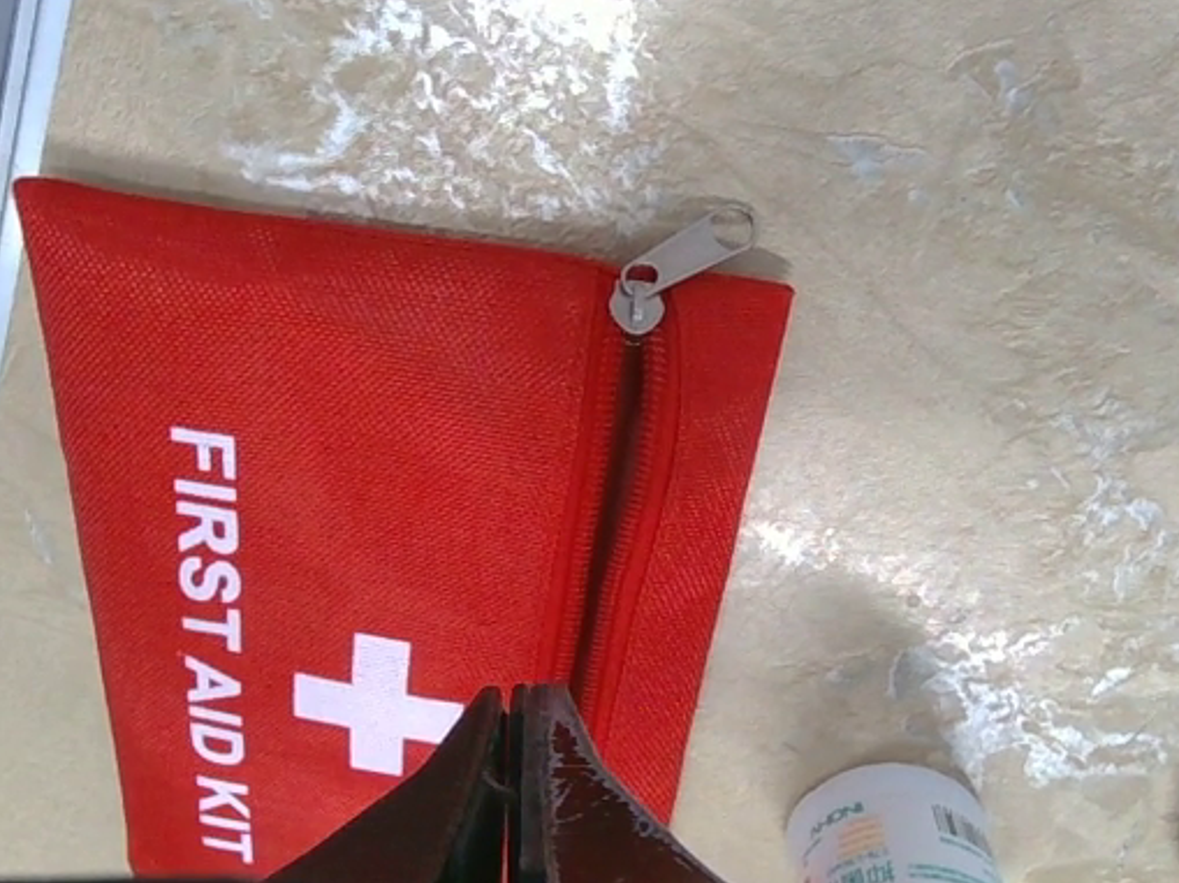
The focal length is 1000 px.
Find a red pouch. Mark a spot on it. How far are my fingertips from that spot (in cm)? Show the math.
Where the fingertips would meet: pixel (527, 704), depth ~ 14.8 cm
Red pouch: pixel (411, 480), depth ~ 19.5 cm
Ahead = object depth - fingertip depth = 19.5 - 14.8 = 4.7 cm
Right of the fingertips ~ -2.5 cm
Down from the fingertips ~ -3.6 cm
Total distance = sqrt(ahead**2 + right**2 + down**2) = sqrt(4.7**2 + (-2.5)**2 + (-3.6)**2) = 6.4 cm
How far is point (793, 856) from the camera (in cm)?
23.1
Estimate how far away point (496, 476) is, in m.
0.192
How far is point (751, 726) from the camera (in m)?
0.228
